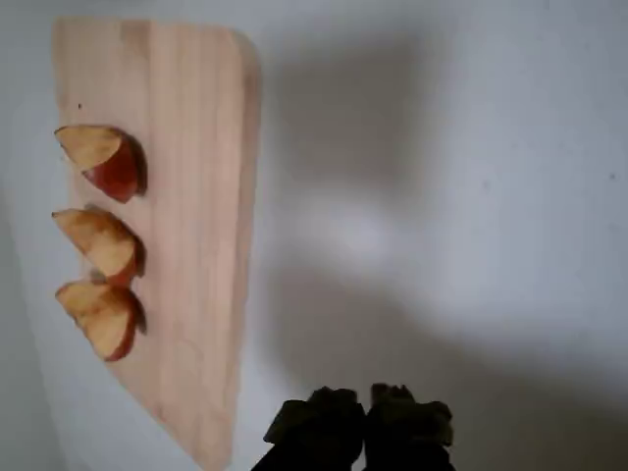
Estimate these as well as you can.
(1) Estimate the camera's range to the surface at 26,158. (Unit: cm) Just the number.
Solution: 20.3
(2) In this picture, how far from the camera is the surface at 576,289? (Unit: cm) Just the number.
Solution: 6.4
(3) What's the depth to the surface at 444,332? (Unit: cm) Just the number.
Solution: 8.1
(4) Give me the direct distance from the surface at 330,367 to the surface at 444,332. (Unit: cm) Just the number.
Solution: 3.8
(5) The surface at 132,131 vs the surface at 544,298: is the first one farther from the camera? (Y/N)
Solution: Y.
